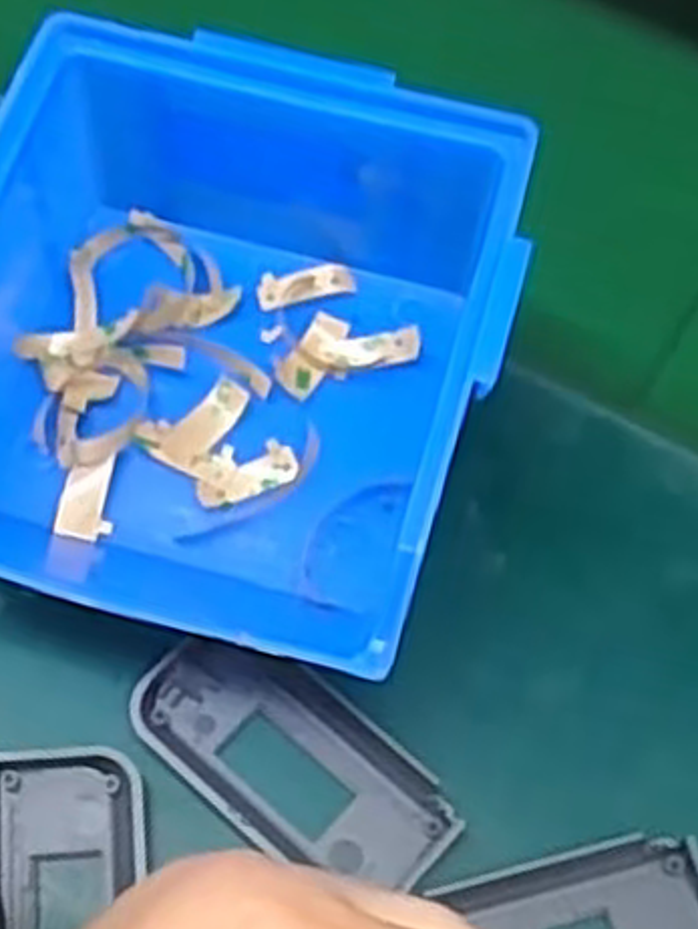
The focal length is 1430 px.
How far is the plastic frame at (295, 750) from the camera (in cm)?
32.4
